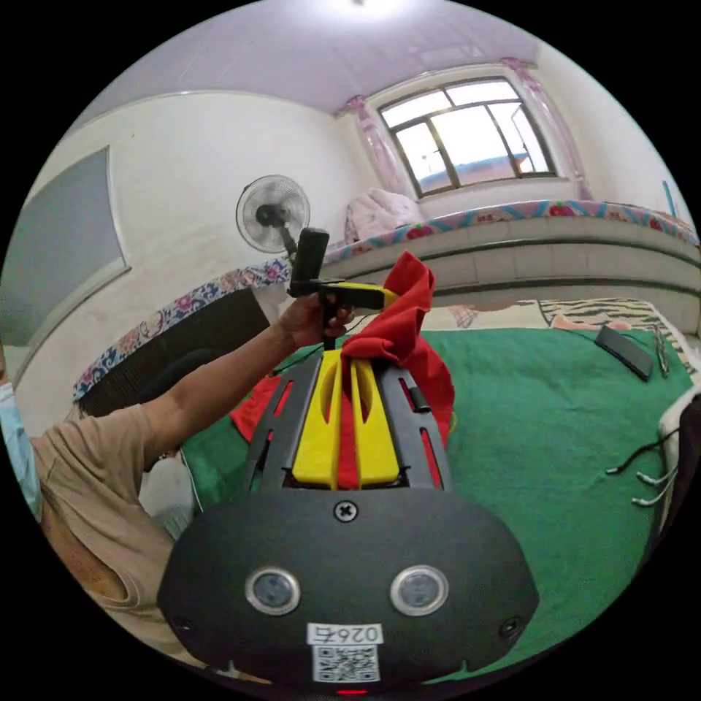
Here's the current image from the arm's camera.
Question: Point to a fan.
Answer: (x=272, y=207)

